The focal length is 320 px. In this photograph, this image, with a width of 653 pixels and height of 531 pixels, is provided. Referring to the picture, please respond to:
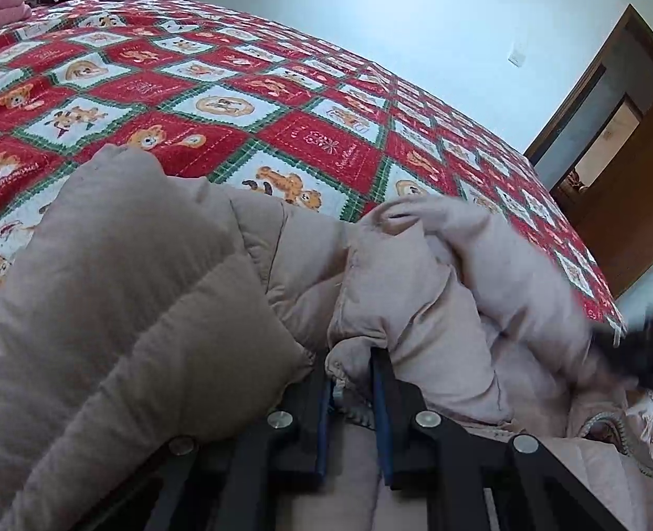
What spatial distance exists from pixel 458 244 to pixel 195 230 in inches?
4.45

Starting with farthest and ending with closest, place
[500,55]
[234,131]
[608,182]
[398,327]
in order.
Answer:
[608,182] > [500,55] > [234,131] > [398,327]

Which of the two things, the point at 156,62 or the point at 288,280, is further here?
the point at 156,62

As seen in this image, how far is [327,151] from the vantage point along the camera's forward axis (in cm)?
25.0

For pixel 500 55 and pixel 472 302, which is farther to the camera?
pixel 500 55

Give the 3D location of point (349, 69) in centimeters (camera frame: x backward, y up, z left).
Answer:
(-62.2, 43.3, -4.6)

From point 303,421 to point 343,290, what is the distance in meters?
0.056

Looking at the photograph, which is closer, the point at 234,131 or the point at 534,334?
the point at 534,334

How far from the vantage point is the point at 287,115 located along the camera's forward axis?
27.1cm

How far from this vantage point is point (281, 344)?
0.091m

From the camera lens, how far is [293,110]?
28.6cm

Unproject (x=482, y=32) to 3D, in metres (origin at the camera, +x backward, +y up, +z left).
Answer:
(-1.360, 1.374, -0.878)

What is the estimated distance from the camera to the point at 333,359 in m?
0.101

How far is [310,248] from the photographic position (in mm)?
134

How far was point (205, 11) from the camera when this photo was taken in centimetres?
66.7

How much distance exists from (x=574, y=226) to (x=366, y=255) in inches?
108.42

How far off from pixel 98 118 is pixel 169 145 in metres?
0.080

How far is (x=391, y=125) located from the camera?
394 mm

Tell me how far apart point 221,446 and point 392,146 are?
1.066ft

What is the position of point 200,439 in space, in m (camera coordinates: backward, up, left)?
(-0.067, -0.042, 0.032)

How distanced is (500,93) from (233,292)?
2.138 m

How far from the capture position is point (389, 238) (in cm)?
14.2

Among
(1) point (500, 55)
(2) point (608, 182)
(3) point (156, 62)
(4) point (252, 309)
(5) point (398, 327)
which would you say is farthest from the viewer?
(2) point (608, 182)
